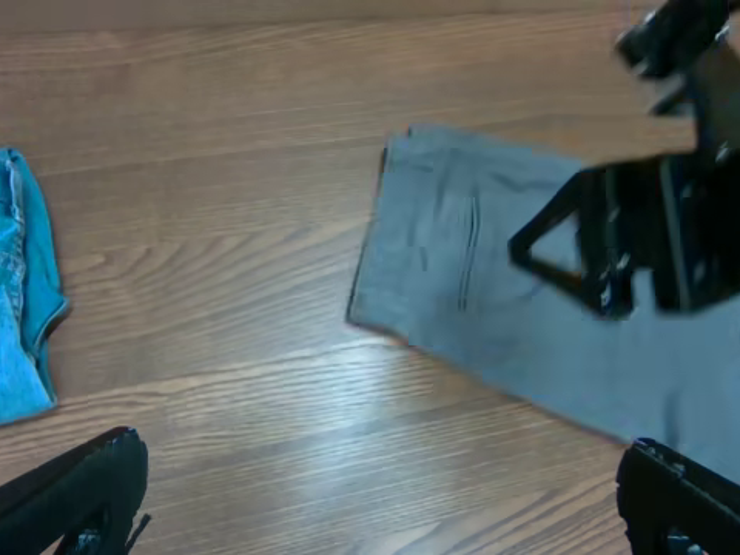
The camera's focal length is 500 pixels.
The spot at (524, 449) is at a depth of 44 centimeters.
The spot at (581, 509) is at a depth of 43 centimeters.
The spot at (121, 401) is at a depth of 41 centimeters.
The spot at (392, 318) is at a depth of 47 centimeters.
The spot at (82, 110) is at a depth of 50 centimeters.
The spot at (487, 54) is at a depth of 60 centimeters.
